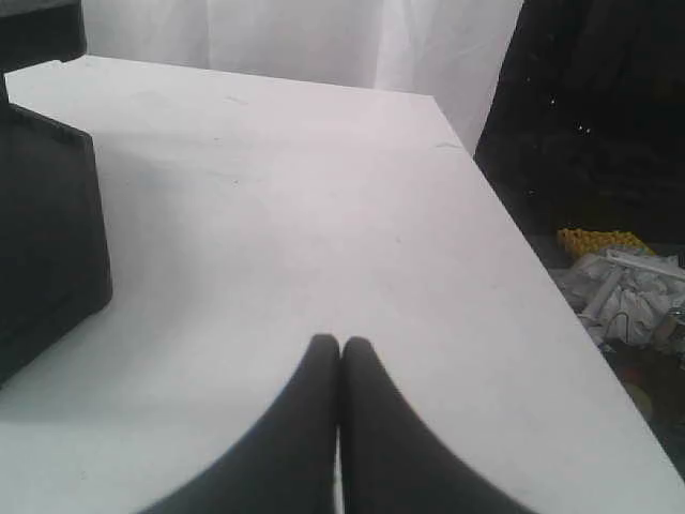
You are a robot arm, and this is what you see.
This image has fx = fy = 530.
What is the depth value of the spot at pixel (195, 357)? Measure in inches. 12.4 inches
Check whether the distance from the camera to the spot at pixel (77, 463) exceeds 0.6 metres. no
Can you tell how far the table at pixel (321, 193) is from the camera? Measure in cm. 47.7 centimetres
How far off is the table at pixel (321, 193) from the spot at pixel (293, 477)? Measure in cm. 41.6 centimetres
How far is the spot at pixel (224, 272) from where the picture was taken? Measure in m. 0.378 metres
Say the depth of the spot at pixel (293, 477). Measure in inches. 2.6 inches
